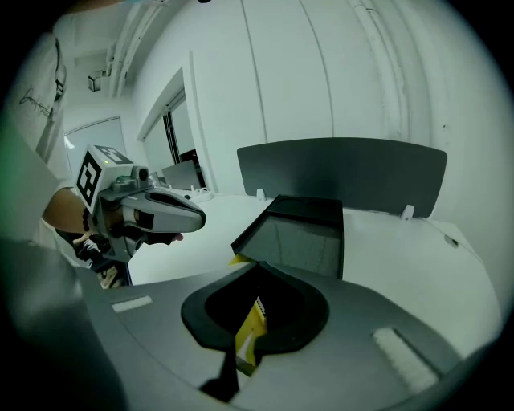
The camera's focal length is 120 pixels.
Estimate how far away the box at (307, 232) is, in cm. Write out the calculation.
Physical size ≈ 20.8 cm
Edge pixels: (253, 221), (343, 240)
Apparent size = √((343 − 253)² + (240 − 221)²) = 92 px
Distance = focal length × physical size ÷ apparent size = 120 × 20.8 ÷ 92 = 27.1 cm
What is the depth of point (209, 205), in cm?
62.5
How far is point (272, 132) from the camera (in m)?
0.518
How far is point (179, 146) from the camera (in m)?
1.219
